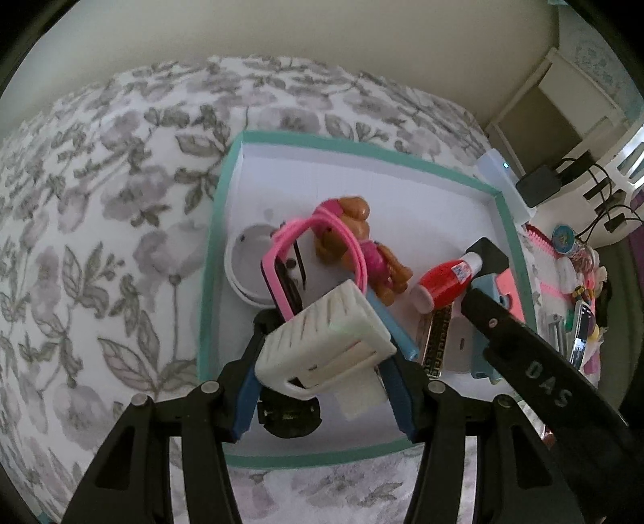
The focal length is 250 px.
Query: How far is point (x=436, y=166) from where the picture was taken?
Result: ~8.2 inches
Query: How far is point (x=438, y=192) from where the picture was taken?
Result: ~9.0 inches
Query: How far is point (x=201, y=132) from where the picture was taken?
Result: ~7.7 inches
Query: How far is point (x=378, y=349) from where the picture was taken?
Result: ~3.7 inches
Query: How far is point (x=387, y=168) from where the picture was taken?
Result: ~8.3 inches
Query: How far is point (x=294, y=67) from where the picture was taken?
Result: ~10.4 inches
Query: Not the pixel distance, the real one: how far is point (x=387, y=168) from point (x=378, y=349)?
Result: ~7.1 inches
